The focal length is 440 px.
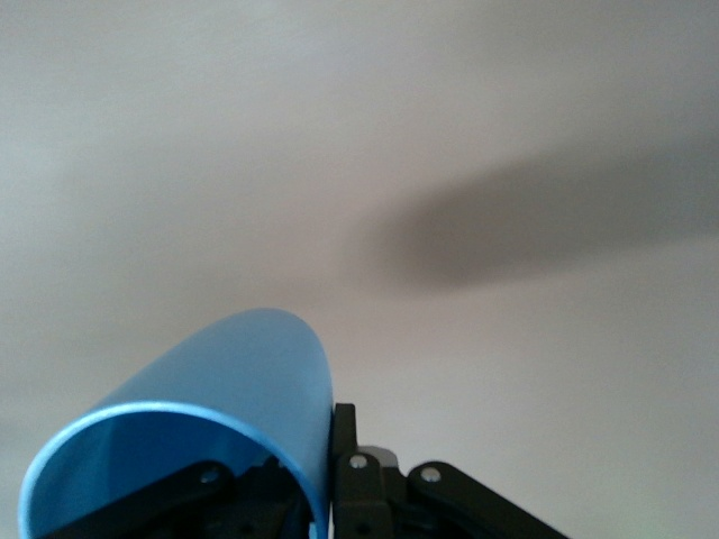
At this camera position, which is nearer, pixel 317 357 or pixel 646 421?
pixel 317 357

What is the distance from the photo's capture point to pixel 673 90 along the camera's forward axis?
0.22m

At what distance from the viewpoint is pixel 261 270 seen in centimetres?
33.9

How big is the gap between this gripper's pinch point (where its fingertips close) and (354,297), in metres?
0.17

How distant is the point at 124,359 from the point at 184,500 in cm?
39.2

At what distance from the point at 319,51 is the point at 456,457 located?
36.3 cm

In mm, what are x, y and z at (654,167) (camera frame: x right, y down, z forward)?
(163, -58, 241)

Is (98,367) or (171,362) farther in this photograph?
(98,367)

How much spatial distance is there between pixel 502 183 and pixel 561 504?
336 millimetres

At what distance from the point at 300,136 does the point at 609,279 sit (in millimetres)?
220

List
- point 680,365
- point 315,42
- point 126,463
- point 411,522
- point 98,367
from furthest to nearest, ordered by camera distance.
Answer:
point 98,367 → point 680,365 → point 315,42 → point 126,463 → point 411,522

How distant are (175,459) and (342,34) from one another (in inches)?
8.71

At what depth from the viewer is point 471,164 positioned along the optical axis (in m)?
0.26

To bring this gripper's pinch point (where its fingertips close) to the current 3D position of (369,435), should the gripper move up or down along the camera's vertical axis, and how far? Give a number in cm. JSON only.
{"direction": "down", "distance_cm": 9.9}

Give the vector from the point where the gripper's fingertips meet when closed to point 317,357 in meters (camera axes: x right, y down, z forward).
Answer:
(-0.007, -0.025, 0.012)

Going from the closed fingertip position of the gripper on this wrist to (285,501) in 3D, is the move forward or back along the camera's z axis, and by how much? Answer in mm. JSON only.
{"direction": "back", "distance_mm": 65}

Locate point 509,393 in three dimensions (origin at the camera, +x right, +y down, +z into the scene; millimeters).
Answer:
(120, 100, 354)

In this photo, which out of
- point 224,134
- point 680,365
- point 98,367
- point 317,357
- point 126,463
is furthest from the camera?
point 98,367

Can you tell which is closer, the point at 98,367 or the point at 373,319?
the point at 373,319

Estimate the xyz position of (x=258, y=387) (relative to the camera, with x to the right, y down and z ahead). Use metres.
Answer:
(-0.028, 0.031, 0.116)

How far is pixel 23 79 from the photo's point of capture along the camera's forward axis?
0.29 meters

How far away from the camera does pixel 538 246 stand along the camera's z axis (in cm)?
28.1

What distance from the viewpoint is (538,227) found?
0.899 feet

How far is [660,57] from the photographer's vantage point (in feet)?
0.70

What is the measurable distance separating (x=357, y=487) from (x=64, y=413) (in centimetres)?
55.9

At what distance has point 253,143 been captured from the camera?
283 mm

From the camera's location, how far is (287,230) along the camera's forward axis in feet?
1.03
